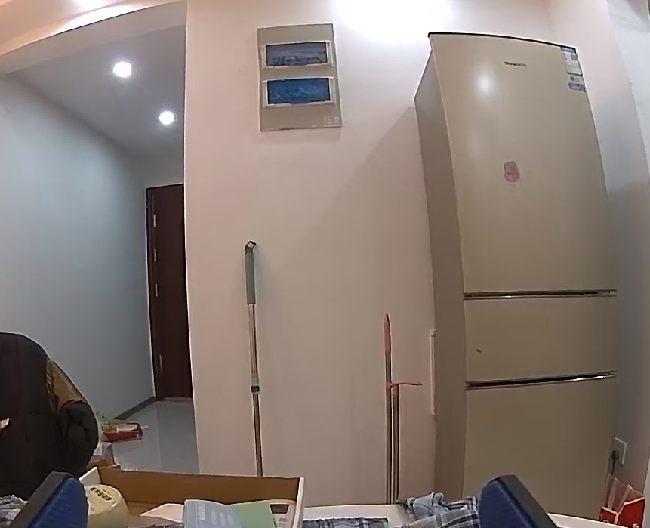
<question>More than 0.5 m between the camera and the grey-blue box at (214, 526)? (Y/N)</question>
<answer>N</answer>
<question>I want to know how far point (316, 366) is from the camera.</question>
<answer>1.71 m</answer>
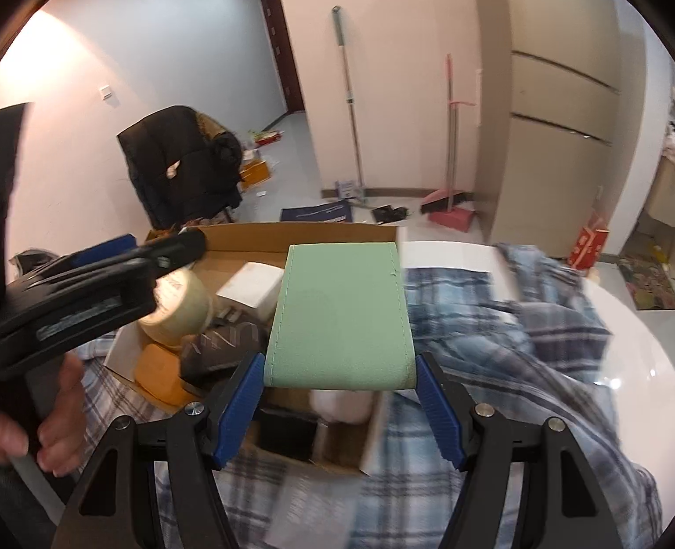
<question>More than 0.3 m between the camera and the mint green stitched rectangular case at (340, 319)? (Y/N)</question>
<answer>N</answer>
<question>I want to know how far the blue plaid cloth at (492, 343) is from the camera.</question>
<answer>0.16 m</answer>
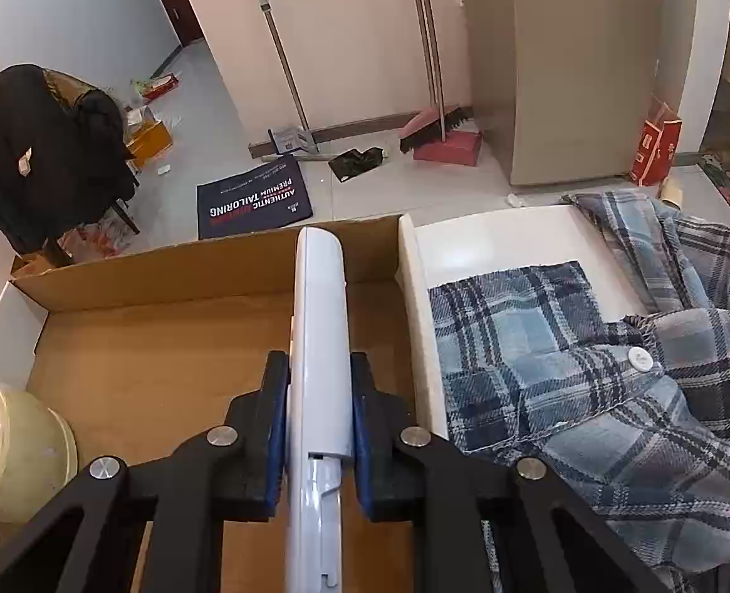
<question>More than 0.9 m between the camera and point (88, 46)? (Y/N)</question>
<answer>Y</answer>
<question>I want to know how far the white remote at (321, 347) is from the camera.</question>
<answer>0.10 m</answer>
